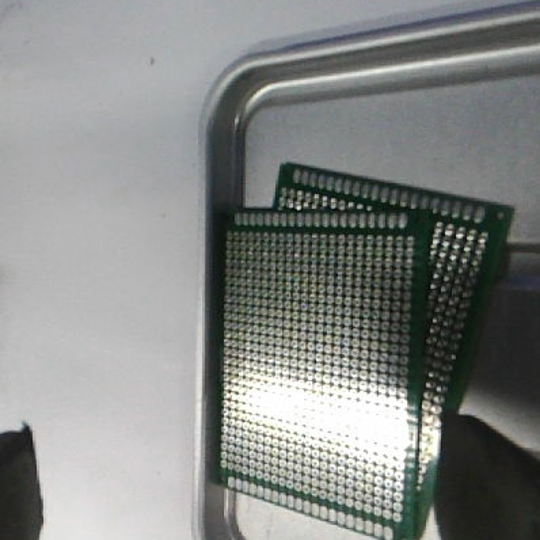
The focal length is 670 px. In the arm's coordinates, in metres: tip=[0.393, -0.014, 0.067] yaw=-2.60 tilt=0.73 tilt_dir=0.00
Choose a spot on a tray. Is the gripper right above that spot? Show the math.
Tray: at (364, 54)
Spot straight below the gripper: (387, 418)
Error right in the image ≈ -0.002 m
Error up in the image ≈ 0.086 m
Image right, in the arm's axes = (cos(yaw), sin(yaw)) = (cos(-2.60), sin(-2.60)) = (-0.857, -0.516)
Image up, in the arm's axes = (-sin(yaw), cos(yaw)) = (0.516, -0.857)
Move = error right * image right + error up * image up = -0.002 * (-0.857, -0.516) + 0.086 * (0.516, -0.857) = (0.046, -0.073) m
Target = tip + move = (0.393, -0.014) + (0.046, -0.073) = (0.439, -0.087) m
Distance to move = sqrt(0.046^2 + (-0.073)^2) = 0.086 m
Lined up (within 0.02 m)? 0.086 >= 0.02, so no
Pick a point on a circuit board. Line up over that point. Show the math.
Circuit board: at (331, 368)
Spot straight below the gripper: (387, 418)
Error right in the image ≈ -0.015 m
Error up in the image ≈ 0.010 m
Image right, in the arm's axes = (cos(yaw), sin(yaw)) = (cos(-2.60), sin(-2.60)) = (-0.857, -0.516)
Image up, in the arm's axes = (-sin(yaw), cos(yaw)) = (0.516, -0.857)
Move = error right * image right + error up * image up = -0.015 * (-0.857, -0.516) + 0.010 * (0.516, -0.857) = (0.018, -0.001) m
Target = tip + move = (0.393, -0.014) + (0.018, -0.001) = (0.411, -0.015) m
Distance to move = sqrt(0.018^2 + (-0.001)^2) = 0.018 m
Lined up to begin with (within 0.02 m)? 0.018 < 0.02, so yes
